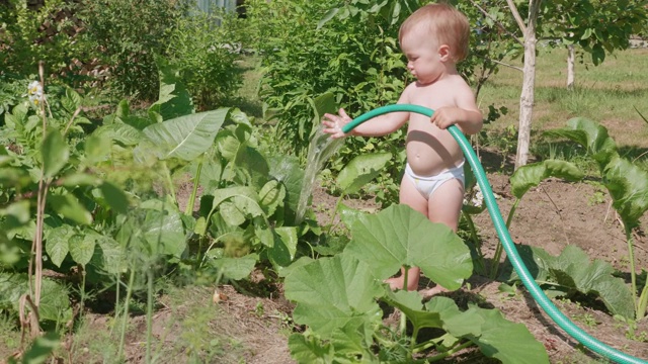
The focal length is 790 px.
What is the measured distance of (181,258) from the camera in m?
2.82

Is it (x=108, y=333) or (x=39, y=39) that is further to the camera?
(x=39, y=39)

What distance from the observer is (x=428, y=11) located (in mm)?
3006

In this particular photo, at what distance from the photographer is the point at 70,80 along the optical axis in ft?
19.0

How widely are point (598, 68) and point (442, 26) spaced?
10.4 m

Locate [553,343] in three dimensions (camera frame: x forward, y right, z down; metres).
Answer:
(2.78, 0.81, 0.57)

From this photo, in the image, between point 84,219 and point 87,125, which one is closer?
point 84,219

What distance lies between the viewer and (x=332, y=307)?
228cm

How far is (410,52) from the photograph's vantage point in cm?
302

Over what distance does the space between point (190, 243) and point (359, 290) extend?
1.07 m

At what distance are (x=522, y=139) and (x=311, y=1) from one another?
5.19 feet

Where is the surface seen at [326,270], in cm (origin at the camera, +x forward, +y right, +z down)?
(237, 1, 27)

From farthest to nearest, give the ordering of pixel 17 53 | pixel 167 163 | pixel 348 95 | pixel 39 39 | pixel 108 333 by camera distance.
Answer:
1. pixel 39 39
2. pixel 17 53
3. pixel 348 95
4. pixel 167 163
5. pixel 108 333

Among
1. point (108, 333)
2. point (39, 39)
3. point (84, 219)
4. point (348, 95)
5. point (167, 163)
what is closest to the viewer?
point (84, 219)

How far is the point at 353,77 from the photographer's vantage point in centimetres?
481

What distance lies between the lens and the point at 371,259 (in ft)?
8.02

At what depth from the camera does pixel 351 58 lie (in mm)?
4707

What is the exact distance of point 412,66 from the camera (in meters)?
3.04

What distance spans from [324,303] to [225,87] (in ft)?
15.1

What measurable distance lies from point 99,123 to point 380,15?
2.50 metres

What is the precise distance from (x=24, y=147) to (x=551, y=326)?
207 centimetres

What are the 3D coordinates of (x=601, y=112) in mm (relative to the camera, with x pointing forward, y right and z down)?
(7906, 2792, -697)

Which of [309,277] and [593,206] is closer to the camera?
[309,277]
